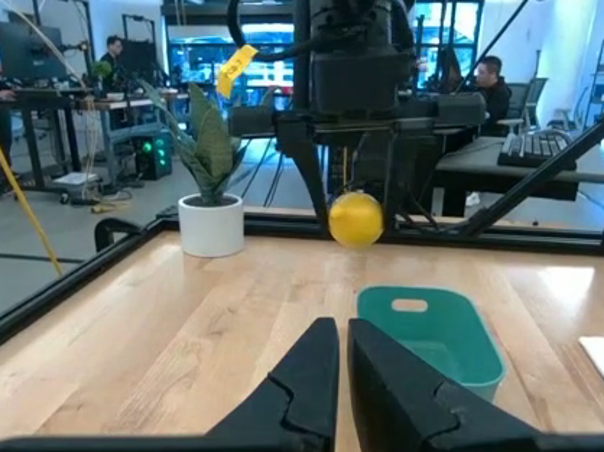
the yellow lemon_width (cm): 3.9
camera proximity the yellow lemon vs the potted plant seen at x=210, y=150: yellow lemon
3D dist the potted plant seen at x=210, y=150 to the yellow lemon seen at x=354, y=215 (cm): 35.2
